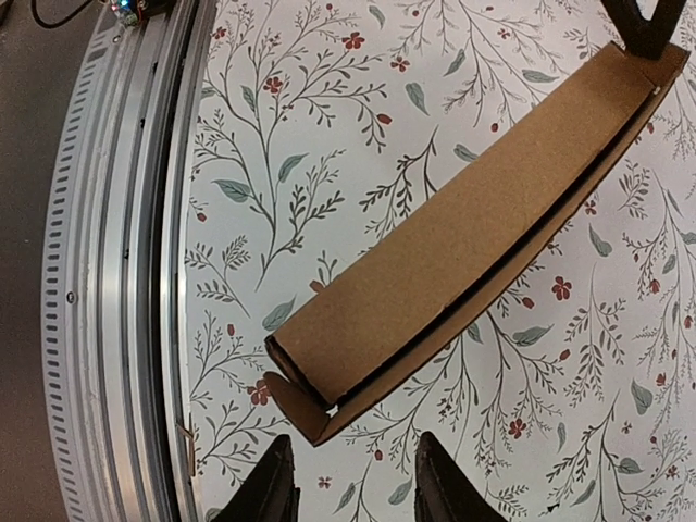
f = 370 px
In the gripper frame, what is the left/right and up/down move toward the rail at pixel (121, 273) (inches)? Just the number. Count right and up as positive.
-7.4, -1.4
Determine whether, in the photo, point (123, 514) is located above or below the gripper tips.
below
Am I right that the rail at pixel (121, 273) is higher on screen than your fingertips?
yes
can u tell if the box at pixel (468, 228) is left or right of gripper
right
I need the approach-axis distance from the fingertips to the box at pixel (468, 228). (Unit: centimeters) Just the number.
4.5
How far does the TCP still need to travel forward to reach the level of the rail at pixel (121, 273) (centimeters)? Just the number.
17.6
